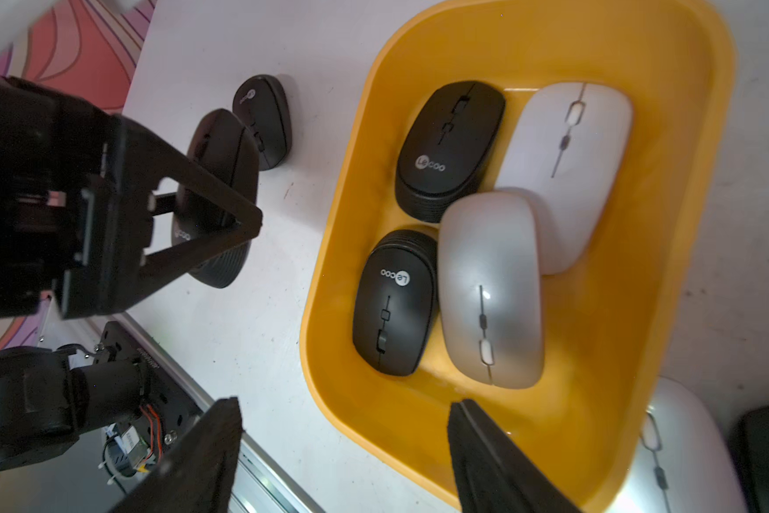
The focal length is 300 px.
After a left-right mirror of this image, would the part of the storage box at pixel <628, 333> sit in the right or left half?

Left.

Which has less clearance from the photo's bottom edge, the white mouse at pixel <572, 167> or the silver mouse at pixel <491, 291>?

The silver mouse.

